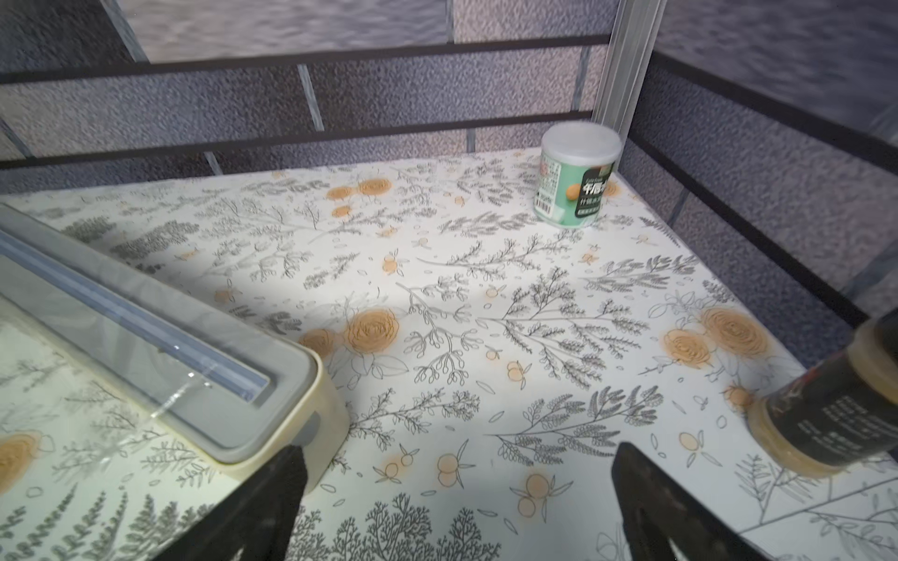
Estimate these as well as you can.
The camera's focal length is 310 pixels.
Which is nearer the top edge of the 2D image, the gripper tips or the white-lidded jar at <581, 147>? the white-lidded jar at <581, 147>
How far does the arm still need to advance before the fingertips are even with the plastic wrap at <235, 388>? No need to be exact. 4 cm
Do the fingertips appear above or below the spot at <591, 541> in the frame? above
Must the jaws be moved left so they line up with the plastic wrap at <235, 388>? yes
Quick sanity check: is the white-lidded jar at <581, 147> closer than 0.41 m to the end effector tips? yes
